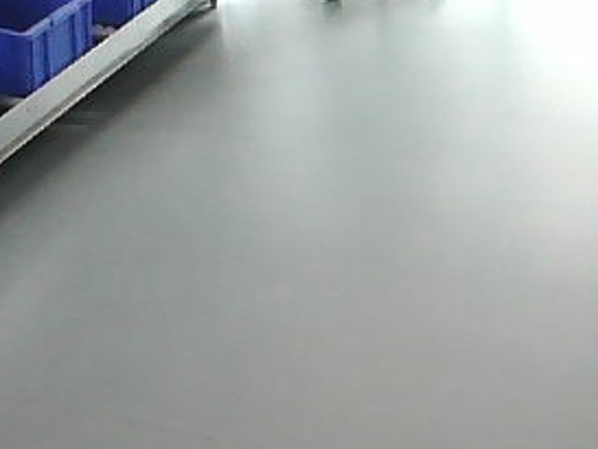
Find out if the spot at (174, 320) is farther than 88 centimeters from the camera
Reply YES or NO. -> YES
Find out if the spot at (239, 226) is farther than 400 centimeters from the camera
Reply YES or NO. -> NO
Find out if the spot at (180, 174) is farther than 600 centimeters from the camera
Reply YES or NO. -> NO
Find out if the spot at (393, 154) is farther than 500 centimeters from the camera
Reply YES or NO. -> NO
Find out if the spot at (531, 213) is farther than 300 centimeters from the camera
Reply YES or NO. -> NO
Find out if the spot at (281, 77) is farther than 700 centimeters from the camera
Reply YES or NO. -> NO
